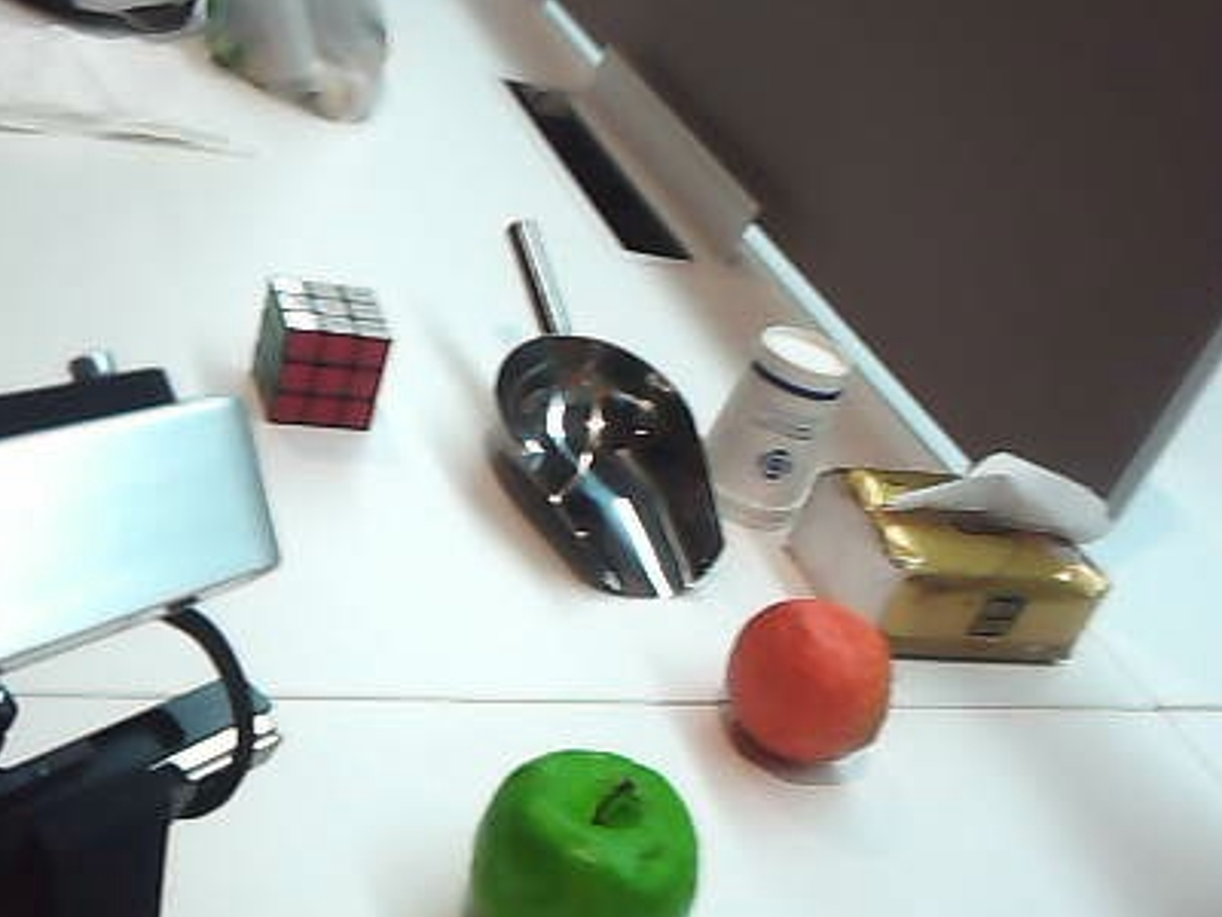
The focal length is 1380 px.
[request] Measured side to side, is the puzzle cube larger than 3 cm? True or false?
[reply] True
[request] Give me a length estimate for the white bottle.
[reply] 11.6 cm
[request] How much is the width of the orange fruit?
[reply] 7.0 cm
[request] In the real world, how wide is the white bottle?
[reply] 5.7 cm
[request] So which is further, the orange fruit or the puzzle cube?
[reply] The puzzle cube
